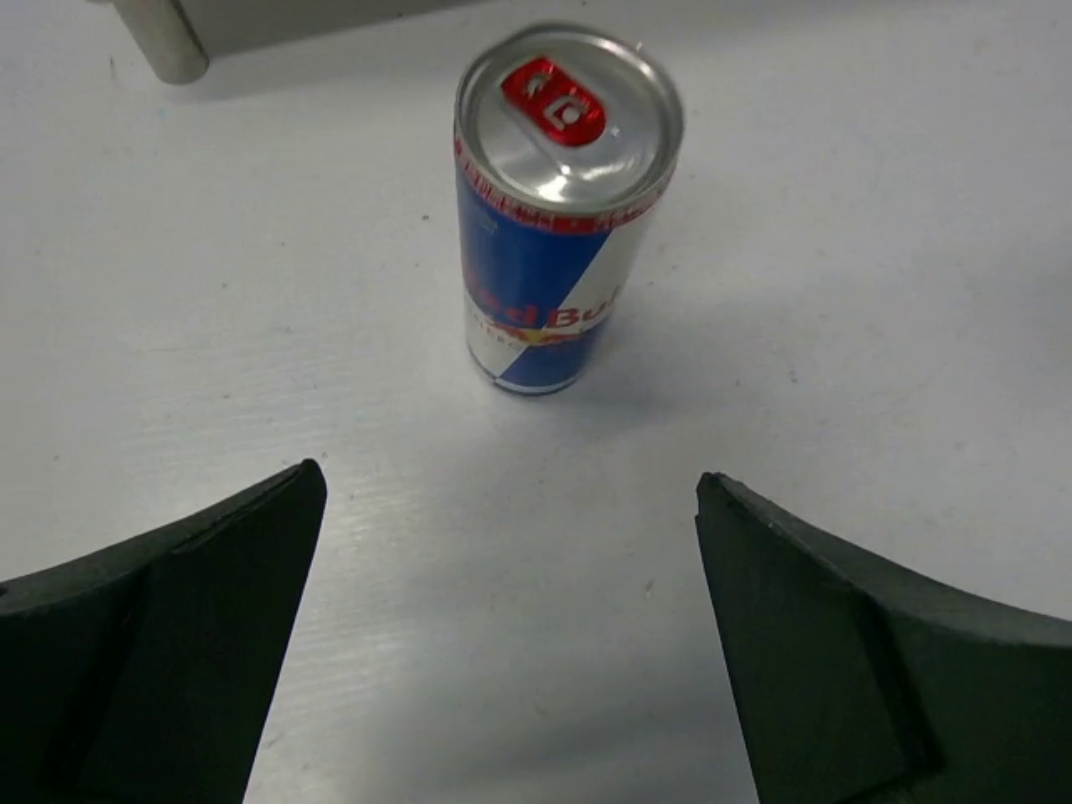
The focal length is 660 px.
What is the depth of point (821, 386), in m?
0.276
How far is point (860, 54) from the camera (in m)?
0.329
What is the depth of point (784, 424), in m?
0.269
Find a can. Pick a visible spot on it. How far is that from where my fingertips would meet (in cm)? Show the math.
Where the fingertips would meet: at (507, 484), depth ≈ 14.9 cm
Can: at (566, 116), depth ≈ 14.5 cm
Ahead = object depth - fingertip depth = 14.5 - 14.9 = -0.4 cm
Right of the fingertips ≈ 1.3 cm
Down from the fingertips ≈ -8.2 cm
Distance = sqrt(ahead^2 + right^2 + down^2) = sqrt((-0.4)^2 + 1.3^2 + (-8.2)^2) = 8.3 cm
